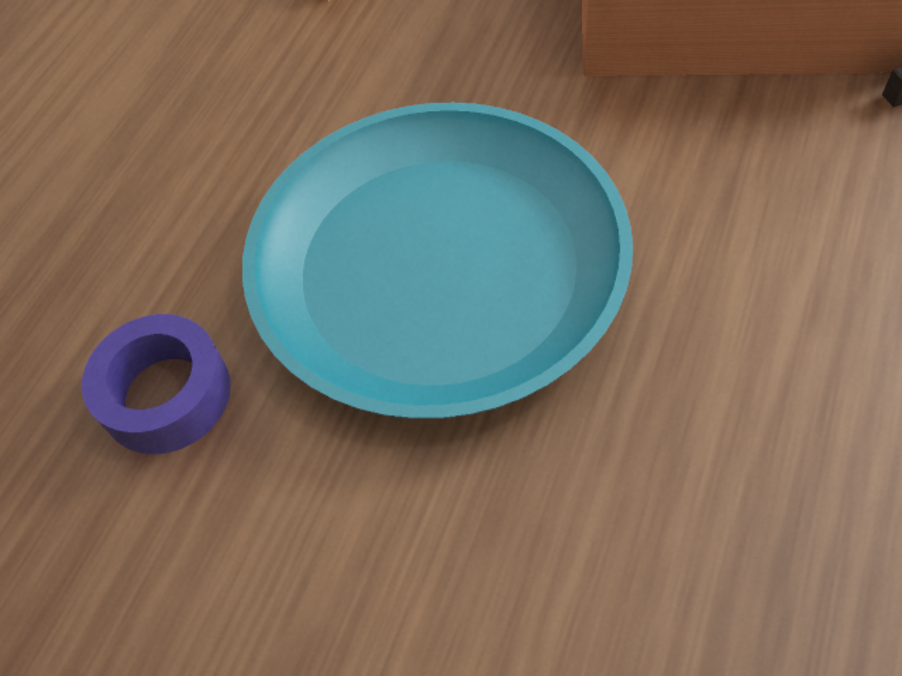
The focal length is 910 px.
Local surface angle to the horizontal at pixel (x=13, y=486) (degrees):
0°
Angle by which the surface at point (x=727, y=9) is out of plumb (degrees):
0°
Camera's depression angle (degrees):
58°
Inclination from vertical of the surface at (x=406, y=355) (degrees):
90°
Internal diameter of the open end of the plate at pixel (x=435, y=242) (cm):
14 cm
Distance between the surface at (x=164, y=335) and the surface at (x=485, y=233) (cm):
13 cm
